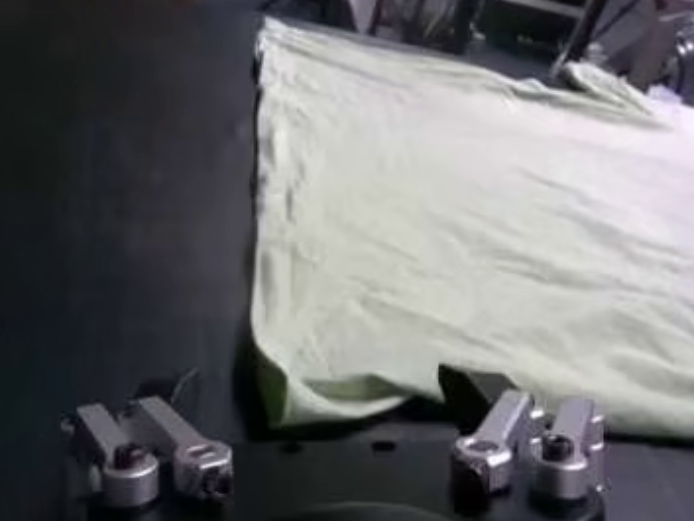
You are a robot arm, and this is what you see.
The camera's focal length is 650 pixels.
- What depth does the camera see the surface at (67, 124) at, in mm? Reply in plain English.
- The estimated depth of the surface at (67, 124) from the camera is 370 millimetres.
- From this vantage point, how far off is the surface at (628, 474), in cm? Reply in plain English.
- In this image, the depth of the surface at (628, 474) is roughly 27.3 centimetres.
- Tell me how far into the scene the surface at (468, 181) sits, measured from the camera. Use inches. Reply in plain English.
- Measured from the camera, the surface at (468, 181) is 17.5 inches away.
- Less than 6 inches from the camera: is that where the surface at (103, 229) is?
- nope
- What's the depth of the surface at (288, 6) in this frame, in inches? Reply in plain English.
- The z-distance from the camera to the surface at (288, 6) is 137.5 inches.
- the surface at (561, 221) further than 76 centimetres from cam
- nope
